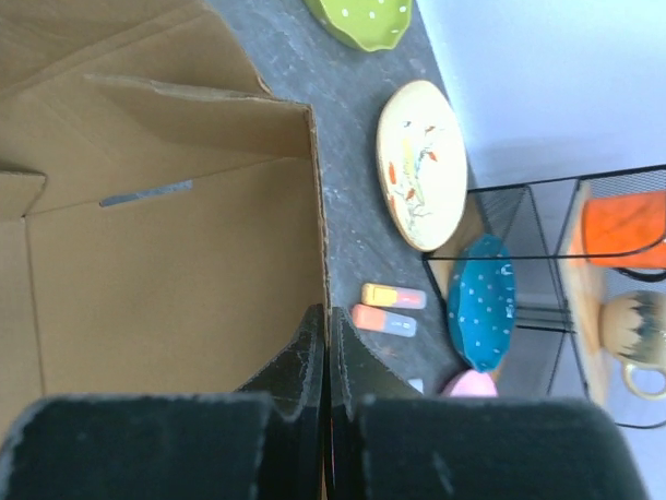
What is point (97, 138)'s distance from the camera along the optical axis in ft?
0.558

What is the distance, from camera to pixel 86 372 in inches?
8.30

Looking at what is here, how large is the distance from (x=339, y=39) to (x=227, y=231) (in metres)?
0.311

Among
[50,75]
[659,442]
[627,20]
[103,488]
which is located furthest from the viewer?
[659,442]

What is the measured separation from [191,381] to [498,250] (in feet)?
1.788

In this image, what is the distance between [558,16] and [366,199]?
323 mm

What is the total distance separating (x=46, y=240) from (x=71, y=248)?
0.019 metres

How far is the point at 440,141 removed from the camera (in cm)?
55.5

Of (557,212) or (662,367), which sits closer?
(662,367)

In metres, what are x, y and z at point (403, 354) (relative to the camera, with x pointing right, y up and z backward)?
(0.084, -0.125, -0.510)

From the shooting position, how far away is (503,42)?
54.9cm

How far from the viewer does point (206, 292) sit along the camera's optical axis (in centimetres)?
18.9

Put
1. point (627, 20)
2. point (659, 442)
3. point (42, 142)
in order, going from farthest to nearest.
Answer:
point (659, 442) → point (627, 20) → point (42, 142)

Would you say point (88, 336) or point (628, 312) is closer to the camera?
point (88, 336)

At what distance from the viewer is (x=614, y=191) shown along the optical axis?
1.652 feet

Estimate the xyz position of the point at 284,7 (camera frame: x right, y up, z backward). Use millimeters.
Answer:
(-43, 215, -376)

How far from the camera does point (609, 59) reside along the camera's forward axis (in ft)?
1.649

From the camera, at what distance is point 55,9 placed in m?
0.119

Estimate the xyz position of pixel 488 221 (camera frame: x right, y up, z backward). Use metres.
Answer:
(0.238, 0.044, -0.652)

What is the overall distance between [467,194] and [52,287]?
533 mm

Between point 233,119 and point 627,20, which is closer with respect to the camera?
point 233,119

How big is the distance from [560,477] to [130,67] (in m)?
0.154

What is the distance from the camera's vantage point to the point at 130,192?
0.660 feet
